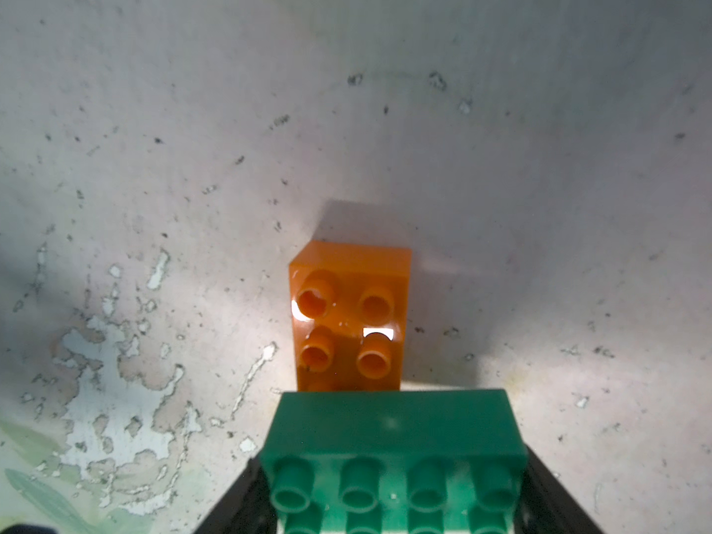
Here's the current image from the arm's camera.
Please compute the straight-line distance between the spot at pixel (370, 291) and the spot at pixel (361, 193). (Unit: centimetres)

Roughly 3.2 cm

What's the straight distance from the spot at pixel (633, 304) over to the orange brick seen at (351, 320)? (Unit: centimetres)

Roughly 8.8 cm

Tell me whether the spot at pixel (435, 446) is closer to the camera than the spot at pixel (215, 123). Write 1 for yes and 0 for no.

1

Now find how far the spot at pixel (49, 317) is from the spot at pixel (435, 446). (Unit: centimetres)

Roughly 15.6 cm

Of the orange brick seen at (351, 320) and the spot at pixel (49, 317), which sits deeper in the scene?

The spot at pixel (49, 317)

